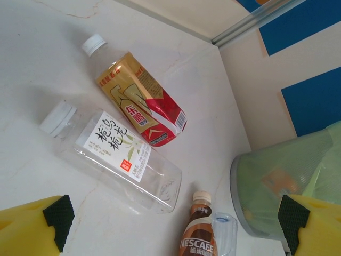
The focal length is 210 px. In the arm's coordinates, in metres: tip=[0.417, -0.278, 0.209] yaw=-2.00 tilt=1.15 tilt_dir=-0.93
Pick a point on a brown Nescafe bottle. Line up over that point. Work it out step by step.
Brown Nescafe bottle: pixel (198, 237)
Where the gripper would land: (38, 223)
Error right in the picture ~ 0.207 m
Error up in the picture ~ -0.014 m
Picture right, in the arm's axes = (cos(yaw), sin(yaw)) = (cos(-2.00), sin(-2.00)) = (-0.416, -0.909)
Picture up, in the arm's axes = (-sin(yaw), cos(yaw)) = (0.909, -0.416)
Move = error right * picture right + error up * picture up = 0.207 * (-0.416, -0.909) + (-0.014) * (0.909, -0.416) = (-0.099, -0.182) m
Target = tip + move = (0.417, -0.278) + (-0.099, -0.182) = (0.318, -0.460) m
Distance to move = sqrt((-0.099)**2 + (-0.182)**2) = 0.207 m
Lined up already (within 0.02 m)? 0.207 >= 0.02, so no
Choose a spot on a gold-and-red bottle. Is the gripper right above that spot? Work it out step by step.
Gold-and-red bottle: pixel (141, 106)
Where the gripper would land: (38, 223)
Error right in the picture ~ 0.076 m
Error up in the picture ~ 0.150 m
Picture right, in the arm's axes = (cos(yaw), sin(yaw)) = (cos(-2.00), sin(-2.00)) = (-0.416, -0.909)
Picture up, in the arm's axes = (-sin(yaw), cos(yaw)) = (0.909, -0.416)
Move = error right * picture right + error up * picture up = 0.076 * (-0.416, -0.909) + 0.150 * (0.909, -0.416) = (0.105, -0.131) m
Target = tip + move = (0.417, -0.278) + (0.105, -0.131) = (0.522, -0.409) m
Distance to move = sqrt(0.105**2 + (-0.131)**2) = 0.168 m
Lined up (within 0.02 m)? 0.168 >= 0.02, so no
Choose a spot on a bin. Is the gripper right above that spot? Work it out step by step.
Bin: pixel (266, 192)
Where the gripper would land: (38, 223)
Error right in the picture ~ 0.413 m
Error up in the picture ~ 0.073 m
Picture right, in the arm's axes = (cos(yaw), sin(yaw)) = (cos(-2.00), sin(-2.00)) = (-0.416, -0.909)
Picture up, in the arm's axes = (-sin(yaw), cos(yaw)) = (0.909, -0.416)
Move = error right * picture right + error up * picture up = 0.413 * (-0.416, -0.909) + 0.073 * (0.909, -0.416) = (-0.105, -0.406) m
Target = tip + move = (0.417, -0.278) + (-0.105, -0.406) = (0.312, -0.684) m
Distance to move = sqrt((-0.105)**2 + (-0.406)**2) = 0.419 m
Lined up (within 0.02 m)? 0.419 >= 0.02, so no
